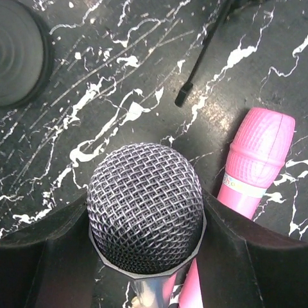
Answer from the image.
Report the depth value at the surface at column 144, row 268.
A. 3.8 inches
B. 13.5 inches
C. 7.1 inches
D. 2.0 inches
A.
Measure how far the pink microphone seen at column 259, row 154 and the surface at column 284, row 20 are from each other.
A. 4.9 inches
B. 3.0 inches
A.
Please tell me the depth of the pink microphone seen at column 259, row 154 as seen from the camera.
A. 7.8 inches
B. 3.6 inches
A.
Depth estimate for the surface at column 30, row 109, please.
A. 17.4 inches
B. 3.8 inches
C. 10.5 inches
D. 6.3 inches
C.
